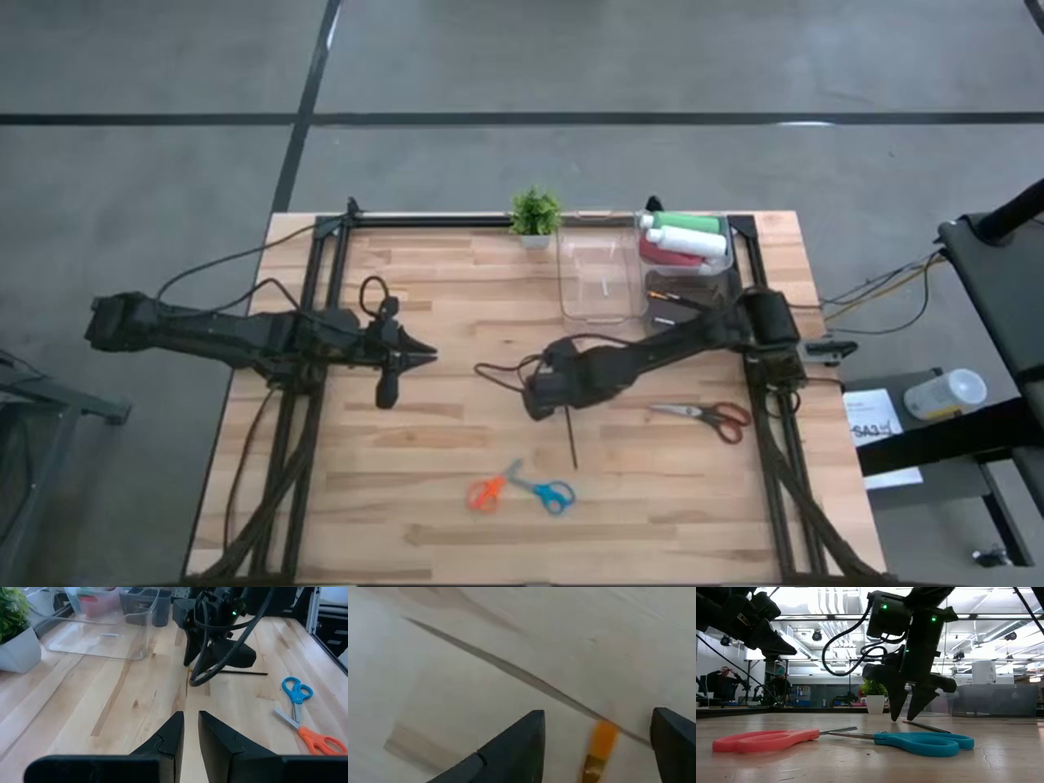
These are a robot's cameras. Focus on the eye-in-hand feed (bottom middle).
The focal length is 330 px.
Q1. The bristles seen at 602,740 — depth? Tell me briefly.
A1. 110 mm.

Q2. how much further is the spot at pixel 579,618 than the spot at pixel 692,744 from the cam
Tell me briefly.
A2. Approximately 38 mm.

Q3. What's the range from the camera to the spot at pixel 554,767? Tell me briefly.
A3. Close to 114 mm.

Q4. What's the camera depth reading for the spot at pixel 513,588? Tell me briefly.
A4. I'd estimate 116 mm.

Q5. Work out how far the spot at pixel 605,599 is from the camera's viewpoint. Tell me briefly.
A5. Close to 110 mm.

